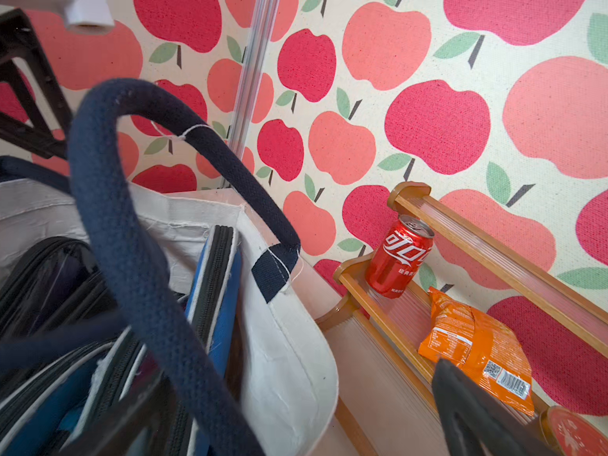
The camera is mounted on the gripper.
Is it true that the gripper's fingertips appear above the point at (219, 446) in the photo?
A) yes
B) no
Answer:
A
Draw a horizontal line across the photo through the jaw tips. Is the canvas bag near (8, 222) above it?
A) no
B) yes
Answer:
B
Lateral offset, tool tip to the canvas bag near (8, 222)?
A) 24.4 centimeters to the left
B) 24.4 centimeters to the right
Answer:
A
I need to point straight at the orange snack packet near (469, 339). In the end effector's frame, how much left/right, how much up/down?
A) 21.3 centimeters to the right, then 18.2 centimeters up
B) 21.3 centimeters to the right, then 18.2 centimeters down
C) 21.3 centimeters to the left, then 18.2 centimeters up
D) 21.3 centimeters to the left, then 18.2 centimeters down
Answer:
B
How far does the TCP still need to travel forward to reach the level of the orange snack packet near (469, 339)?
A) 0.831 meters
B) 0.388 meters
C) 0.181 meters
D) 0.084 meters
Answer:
C
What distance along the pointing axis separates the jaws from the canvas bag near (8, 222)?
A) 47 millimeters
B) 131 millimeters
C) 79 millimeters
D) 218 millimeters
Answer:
B
